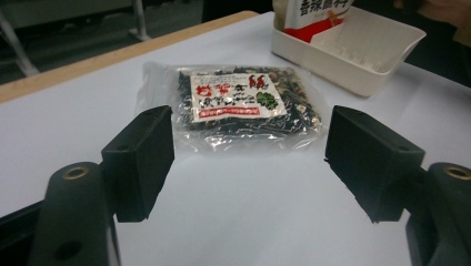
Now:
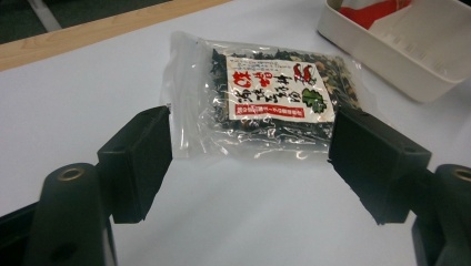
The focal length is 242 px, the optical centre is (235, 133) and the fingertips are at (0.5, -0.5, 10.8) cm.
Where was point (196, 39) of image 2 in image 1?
[164, 66]
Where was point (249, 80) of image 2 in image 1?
[210, 91]
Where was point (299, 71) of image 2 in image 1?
[253, 80]
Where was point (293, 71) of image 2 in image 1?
[249, 81]
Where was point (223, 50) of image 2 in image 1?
[188, 71]
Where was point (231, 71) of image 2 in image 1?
[195, 86]
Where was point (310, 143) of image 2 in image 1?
[267, 134]
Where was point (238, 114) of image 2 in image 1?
[201, 117]
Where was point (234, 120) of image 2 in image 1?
[199, 122]
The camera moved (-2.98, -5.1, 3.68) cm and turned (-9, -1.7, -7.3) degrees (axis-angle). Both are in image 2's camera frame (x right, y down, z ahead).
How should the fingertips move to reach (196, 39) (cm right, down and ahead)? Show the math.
Match in image 1: (164, 66)
Lens distortion: small
Corrected for the turn = (164, 66) rotated by (9, 1.7, 7.3) degrees = (180, 15)
Parallax in y = 15 - 39 = -24 px
Pixels from centre = 15 - 133 = -118 px
Depth = (focal length * move down - pixels from centre * move ahead) / parallax = (242 * (-5.1) - (-118) * 3.68) / (-24) = (-1234.2 - (-434.24)) / (-24) = -799.96 / (-24) = 33.3 cm
Right of the camera = (x - centre x) * depth / focal length = (196 - 235) * 33.3 / 242 = -5.4 cm
Down from the camera = (y - centre y) * depth / focal length = (39 - 133) * 33.3 / 242 = -12.9 cm
Offset = (right, down, depth) - fingertips = (-5.4, -12.9, 33.3) - (0.5, -0.5, 10.8) = (-5.9, -12.4, 22.5) cm
If I closed now, would that point be between the fingertips? no
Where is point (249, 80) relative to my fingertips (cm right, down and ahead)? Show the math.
Match in image 1: (210, 91)
Lens distortion: small
Corrected for the turn = (210, 91) rotated by (9, 1.7, 7.3) degrees = (225, 48)
Parallax in y = 48 - 80 = -32 px
Pixels from centre = 48 - 133 = -85 px
Depth = (focal length * move down - pixels from centre * move ahead) / parallax = (242 * (-5.1) - (-85) * 3.68) / (-32) = (-1234.2 - (-312.8)) / (-32) = -921.4 / (-32) = 28.8 cm
Right of the camera = (x - centre x) * depth / focal length = (249 - 235) * 28.8 / 242 = 1.7 cm
Down from the camera = (y - centre y) * depth / focal length = (80 - 133) * 28.8 / 242 = -6.3 cm
Offset = (right, down, depth) - fingertips = (1.7, -6.3, 28.8) - (0.5, -0.5, 10.8) = (1.2, -5.8, 18.0) cm
If I closed now, would that point be between the fingertips? no
